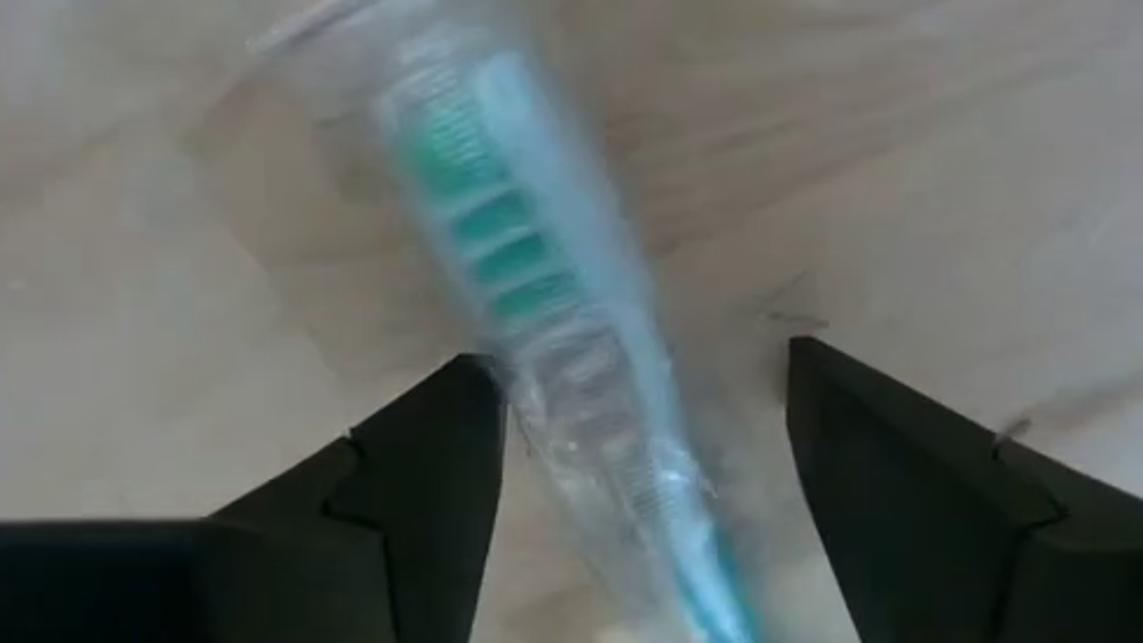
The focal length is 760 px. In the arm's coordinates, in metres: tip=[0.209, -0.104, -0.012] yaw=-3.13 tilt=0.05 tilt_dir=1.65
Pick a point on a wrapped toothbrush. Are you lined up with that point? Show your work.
Wrapped toothbrush: pixel (520, 274)
Spot straight below the gripper: (643, 364)
Offset right in the image ~ -0.018 m
Offset up in the image ~ 0.014 m
Image right, in the arm's axes = (cos(yaw), sin(yaw)) = (cos(-3.13), sin(-3.13)) = (-1.000, -0.012)
Image up, in the arm's axes = (-sin(yaw), cos(yaw)) = (0.012, -1.000)
Move = offset right * image right + offset up * image up = -0.018 * (-1.000, -0.012) + 0.014 * (0.012, -1.000) = (0.018, -0.014) m
Goal = tip + move = (0.209, -0.104) + (0.018, -0.014) = (0.227, -0.118) m
Length of the move = sqrt(0.018**2 + (-0.014)**2) = 0.023 m
Lined up (within 0.02 m)? 0.023 >= 0.02, so no
